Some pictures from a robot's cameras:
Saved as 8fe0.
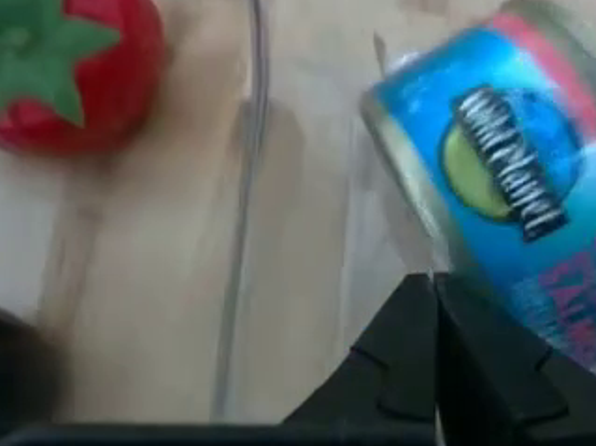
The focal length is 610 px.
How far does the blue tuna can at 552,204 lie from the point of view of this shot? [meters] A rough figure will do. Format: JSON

{"value_m": 0.10}

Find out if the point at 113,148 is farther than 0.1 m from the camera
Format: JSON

{"value": true}

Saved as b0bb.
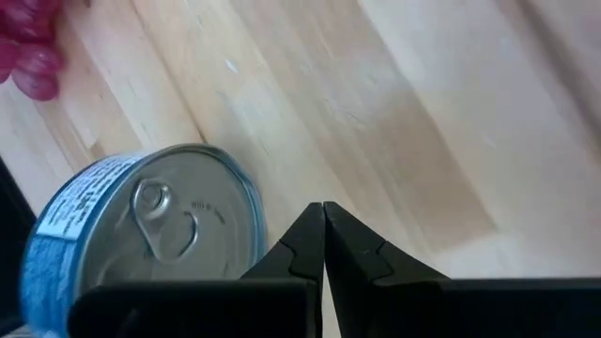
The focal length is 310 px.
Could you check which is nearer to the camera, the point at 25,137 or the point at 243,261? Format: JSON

{"value": "point at 243,261"}

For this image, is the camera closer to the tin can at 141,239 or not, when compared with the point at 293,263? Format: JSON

{"value": false}

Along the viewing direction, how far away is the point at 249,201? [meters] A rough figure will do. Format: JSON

{"value_m": 0.14}

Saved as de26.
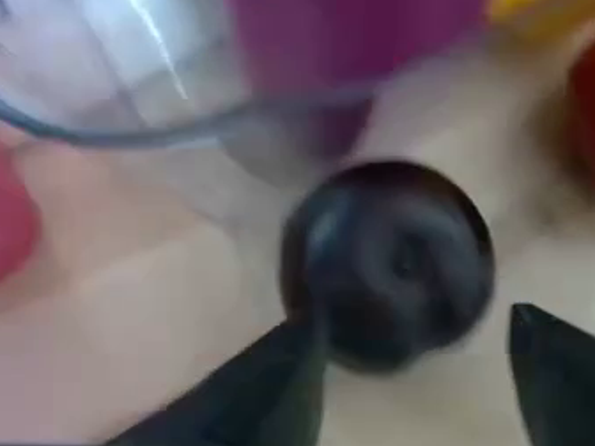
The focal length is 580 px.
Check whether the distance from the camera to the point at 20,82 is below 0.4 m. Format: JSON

{"value": true}

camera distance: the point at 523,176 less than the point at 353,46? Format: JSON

{"value": false}

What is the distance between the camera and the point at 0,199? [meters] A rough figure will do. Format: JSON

{"value_m": 0.16}

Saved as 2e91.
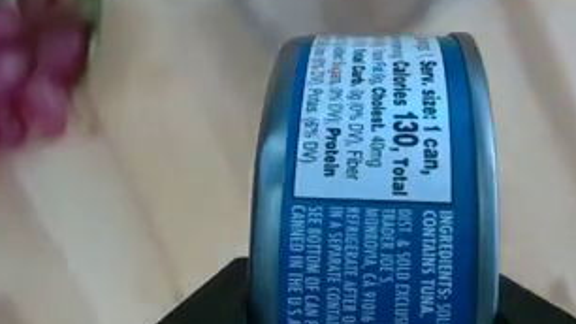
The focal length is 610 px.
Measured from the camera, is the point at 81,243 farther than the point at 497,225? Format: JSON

{"value": true}

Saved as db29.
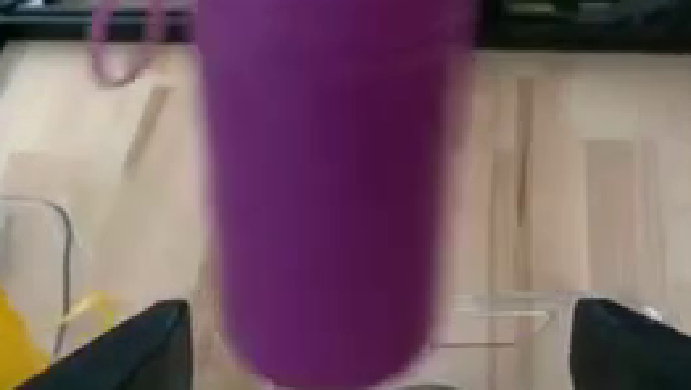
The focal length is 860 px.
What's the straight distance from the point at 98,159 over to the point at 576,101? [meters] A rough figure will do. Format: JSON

{"value_m": 0.33}

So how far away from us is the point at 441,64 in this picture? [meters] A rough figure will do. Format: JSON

{"value_m": 0.21}

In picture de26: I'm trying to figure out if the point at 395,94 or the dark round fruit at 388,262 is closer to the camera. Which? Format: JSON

{"value": "dark round fruit at 388,262"}

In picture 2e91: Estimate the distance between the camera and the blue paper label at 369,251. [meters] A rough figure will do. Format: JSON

{"value_m": 0.08}

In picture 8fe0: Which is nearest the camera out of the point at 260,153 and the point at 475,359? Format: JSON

{"value": "point at 475,359"}

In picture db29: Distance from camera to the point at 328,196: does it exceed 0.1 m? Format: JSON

{"value": true}

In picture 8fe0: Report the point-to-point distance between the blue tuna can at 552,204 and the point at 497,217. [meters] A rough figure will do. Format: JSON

{"value_m": 0.01}

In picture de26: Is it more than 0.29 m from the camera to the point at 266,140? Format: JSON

{"value": false}

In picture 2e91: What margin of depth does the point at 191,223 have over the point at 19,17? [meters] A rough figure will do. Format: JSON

{"value_m": 0.05}

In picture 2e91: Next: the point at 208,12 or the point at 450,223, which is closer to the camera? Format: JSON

{"value": "point at 450,223"}

